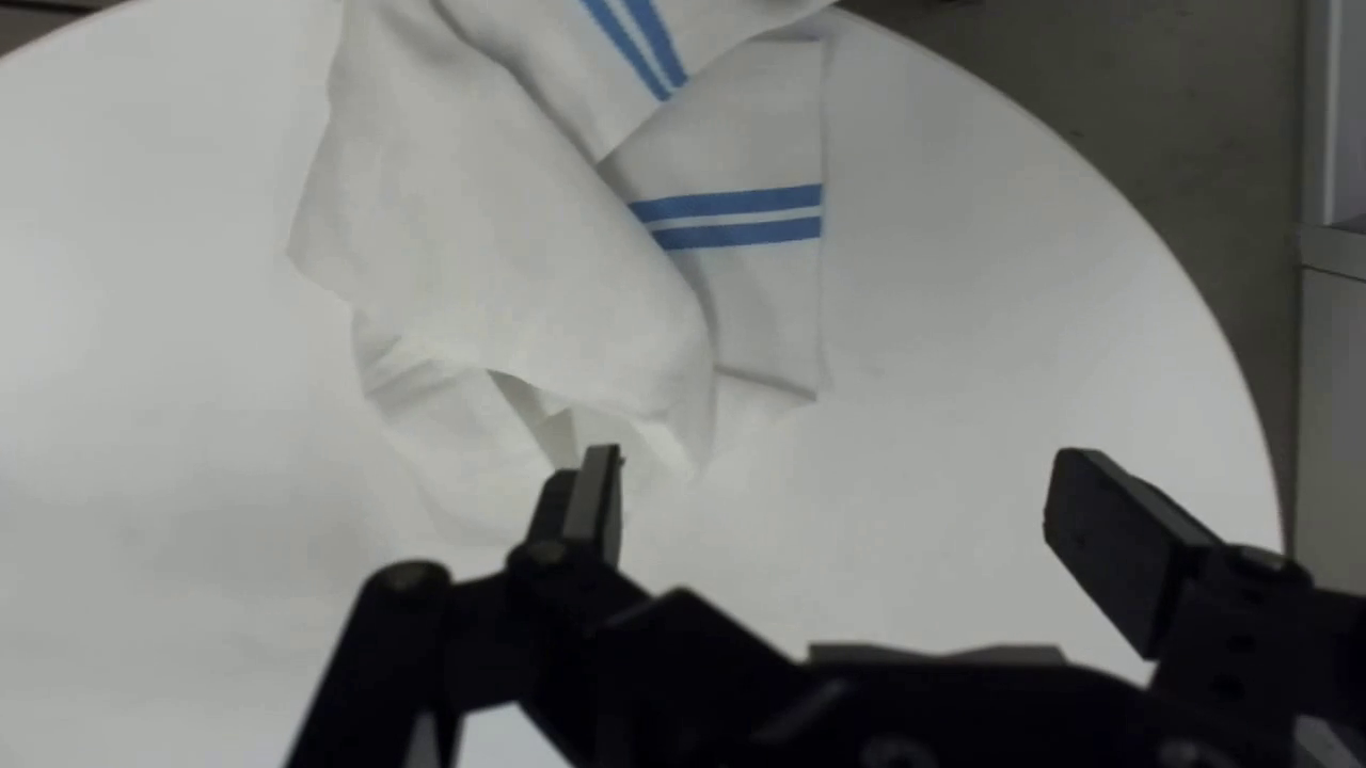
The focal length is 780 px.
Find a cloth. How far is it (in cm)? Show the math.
Pixel: (542, 339)
Edge pixels: (299, 268), (814, 271)
Apparent span = √((814 - 299)² + (271 - 268)²) = 515 px
True span ≈ 22.7 cm
Depth = focal length × true span / apparent span = 780 × 22.7 / 515 = 34.4 cm
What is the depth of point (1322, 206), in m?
1.025
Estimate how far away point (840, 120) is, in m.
0.333
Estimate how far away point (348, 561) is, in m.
0.393
